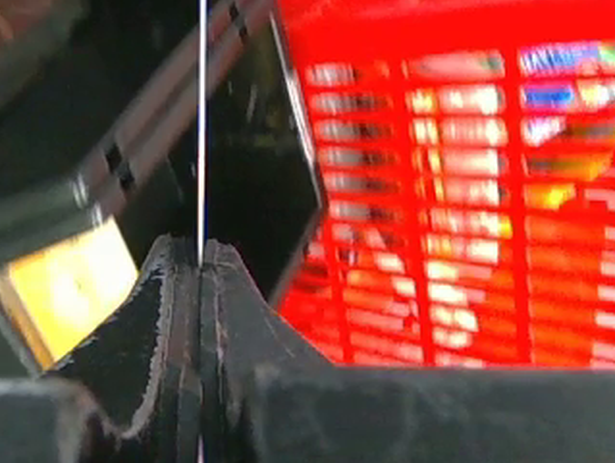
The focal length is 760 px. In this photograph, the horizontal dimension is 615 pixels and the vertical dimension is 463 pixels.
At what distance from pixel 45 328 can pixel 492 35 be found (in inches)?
8.23

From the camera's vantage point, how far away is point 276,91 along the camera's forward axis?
0.320 metres

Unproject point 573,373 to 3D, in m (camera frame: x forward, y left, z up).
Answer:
(0.037, -0.012, -0.006)

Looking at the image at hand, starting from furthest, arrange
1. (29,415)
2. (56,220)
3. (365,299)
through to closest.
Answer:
(365,299)
(56,220)
(29,415)

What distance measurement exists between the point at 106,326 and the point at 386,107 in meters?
0.275

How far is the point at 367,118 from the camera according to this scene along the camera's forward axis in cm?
35.8

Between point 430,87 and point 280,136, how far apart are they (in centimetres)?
6.8

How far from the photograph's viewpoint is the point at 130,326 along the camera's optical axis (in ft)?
0.321

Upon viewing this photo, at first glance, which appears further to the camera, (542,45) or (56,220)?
(542,45)

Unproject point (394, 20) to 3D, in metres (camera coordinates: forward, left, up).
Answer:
(0.331, -0.037, 0.092)

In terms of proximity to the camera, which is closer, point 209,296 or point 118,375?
point 118,375

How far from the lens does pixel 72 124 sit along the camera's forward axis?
0.219 meters

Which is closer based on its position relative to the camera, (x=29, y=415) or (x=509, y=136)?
(x=29, y=415)

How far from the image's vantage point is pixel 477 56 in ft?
1.060

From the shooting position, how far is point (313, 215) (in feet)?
1.172

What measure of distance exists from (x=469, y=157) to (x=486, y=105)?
28mm

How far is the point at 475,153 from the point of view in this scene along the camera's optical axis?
34.4 cm

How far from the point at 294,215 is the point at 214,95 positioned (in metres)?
0.068

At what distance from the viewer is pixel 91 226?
0.207 meters

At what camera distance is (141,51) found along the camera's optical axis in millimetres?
247

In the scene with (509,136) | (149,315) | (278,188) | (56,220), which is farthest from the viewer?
(278,188)

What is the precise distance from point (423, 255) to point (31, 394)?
0.360 meters

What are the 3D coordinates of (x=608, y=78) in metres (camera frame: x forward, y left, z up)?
(0.295, -0.112, 0.058)
